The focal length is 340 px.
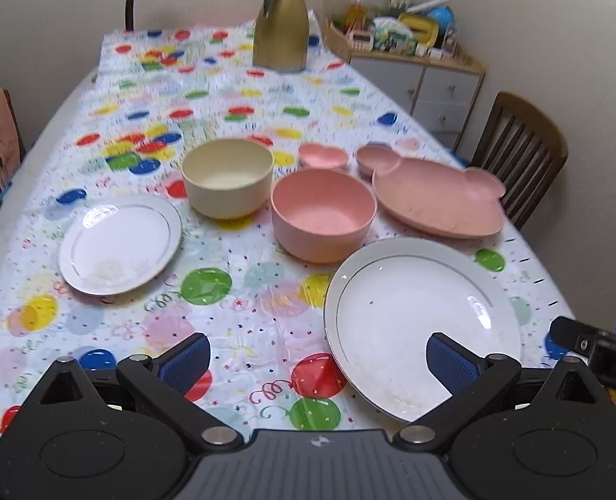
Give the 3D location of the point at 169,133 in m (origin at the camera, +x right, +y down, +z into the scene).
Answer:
(-0.233, -0.196, 0.510)

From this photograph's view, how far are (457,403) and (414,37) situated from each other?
3.899 ft

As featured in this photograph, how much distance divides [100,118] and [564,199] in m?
1.287

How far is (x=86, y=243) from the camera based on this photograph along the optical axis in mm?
332

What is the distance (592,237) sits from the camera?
2.536 ft

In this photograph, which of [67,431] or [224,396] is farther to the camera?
[224,396]

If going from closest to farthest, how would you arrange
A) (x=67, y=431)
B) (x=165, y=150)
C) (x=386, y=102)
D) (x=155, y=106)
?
(x=67, y=431), (x=165, y=150), (x=155, y=106), (x=386, y=102)

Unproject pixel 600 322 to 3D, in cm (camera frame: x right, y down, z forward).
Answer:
(93.9, 23.1, 76.0)

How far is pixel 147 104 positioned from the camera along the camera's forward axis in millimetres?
582

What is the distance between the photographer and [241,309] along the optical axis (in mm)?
309

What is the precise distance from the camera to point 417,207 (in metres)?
0.439

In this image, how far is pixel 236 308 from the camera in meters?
0.310

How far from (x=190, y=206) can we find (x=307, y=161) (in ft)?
0.584

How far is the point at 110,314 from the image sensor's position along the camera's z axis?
285 mm

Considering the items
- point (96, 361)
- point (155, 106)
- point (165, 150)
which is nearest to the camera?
point (96, 361)

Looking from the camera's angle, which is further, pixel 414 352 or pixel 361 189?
pixel 361 189

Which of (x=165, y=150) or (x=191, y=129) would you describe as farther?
(x=191, y=129)

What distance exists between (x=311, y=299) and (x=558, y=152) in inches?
33.96

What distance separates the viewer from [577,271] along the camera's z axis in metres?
0.844

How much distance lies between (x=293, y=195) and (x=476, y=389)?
1.073 feet

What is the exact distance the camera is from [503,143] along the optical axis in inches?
41.00

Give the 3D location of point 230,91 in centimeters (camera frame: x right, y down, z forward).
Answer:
(-16.3, -33.1, 63.9)

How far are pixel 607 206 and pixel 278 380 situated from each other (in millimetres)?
1042
